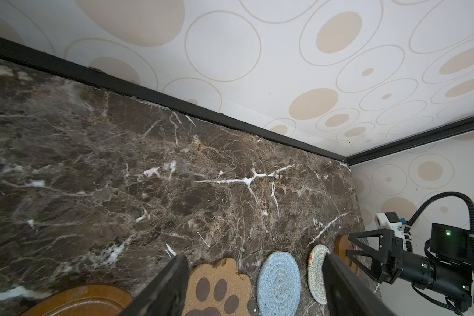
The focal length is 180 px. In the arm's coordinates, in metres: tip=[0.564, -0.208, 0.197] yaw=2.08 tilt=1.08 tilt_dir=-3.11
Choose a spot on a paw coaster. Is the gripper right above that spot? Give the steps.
Paw coaster: pixel (218, 291)
Where the gripper would land: (157, 259)
Offset right in the image ≈ 0.082 m
Offset up in the image ≈ -0.038 m
Image right, in the arm's axes = (cos(yaw), sin(yaw)) = (cos(2.08), sin(2.08)) = (-0.487, 0.873)
Image up, in the arm's axes = (-sin(yaw), cos(yaw)) = (-0.873, -0.487)
Move = offset right × image right + offset up × image up = 0.082 × (-0.487, 0.873) + (-0.038) × (-0.873, -0.487) = (-0.007, 0.090) m
New position = tip + move = (0.564, -0.208) + (-0.007, 0.090) = (0.557, -0.118) m
Length of the move = √((-0.007)² + 0.090²) = 0.090 m
Lined up (within 0.02 m)? 0.090 ≥ 0.02, so no
